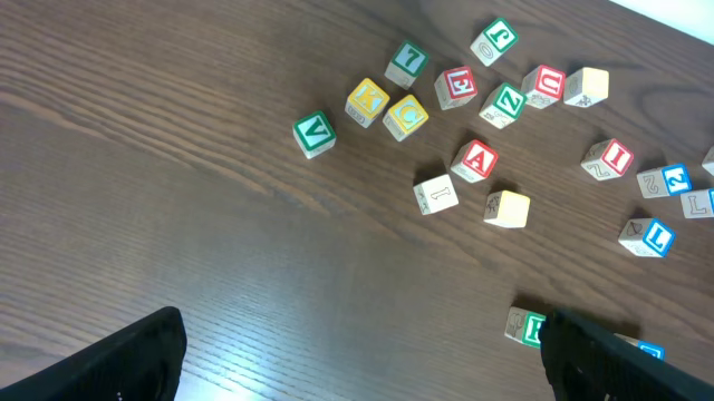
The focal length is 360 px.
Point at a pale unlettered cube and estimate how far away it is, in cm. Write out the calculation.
Pixel: (508, 208)
Edges: (503, 227), (510, 190)
Apparent span = √((510 - 503)² + (227 - 190)²) = 38 px
Physical span ≈ 3.7 cm
Distance = focal length · physical span / apparent span = 360 · 3.7 / 38 = 35.1 cm
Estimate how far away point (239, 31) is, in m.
0.363
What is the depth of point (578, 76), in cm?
38.5
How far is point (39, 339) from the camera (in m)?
0.309
